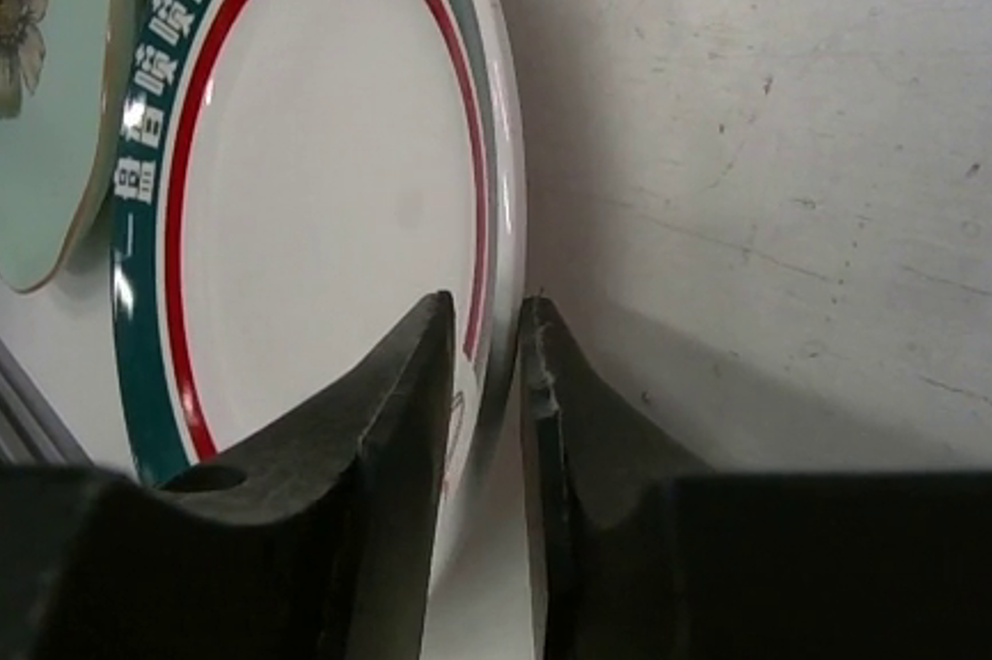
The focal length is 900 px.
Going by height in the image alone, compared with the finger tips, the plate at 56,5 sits higher.
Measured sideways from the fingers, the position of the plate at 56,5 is 7.8 inches left.
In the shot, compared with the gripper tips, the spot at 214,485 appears lower.
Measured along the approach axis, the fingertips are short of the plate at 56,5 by 9.1 inches.
